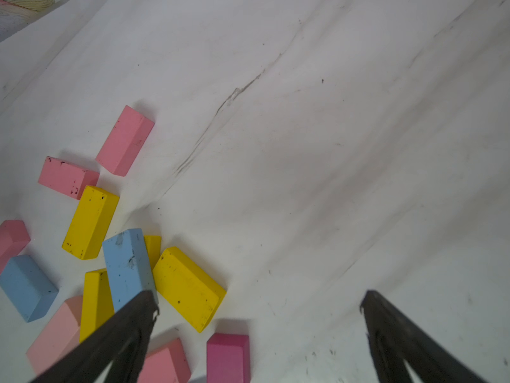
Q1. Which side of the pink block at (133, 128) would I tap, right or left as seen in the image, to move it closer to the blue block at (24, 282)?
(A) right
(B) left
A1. (A)

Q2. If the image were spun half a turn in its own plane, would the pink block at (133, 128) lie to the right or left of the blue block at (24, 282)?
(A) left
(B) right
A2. (A)

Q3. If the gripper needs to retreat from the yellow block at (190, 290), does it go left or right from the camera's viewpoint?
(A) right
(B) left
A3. (A)

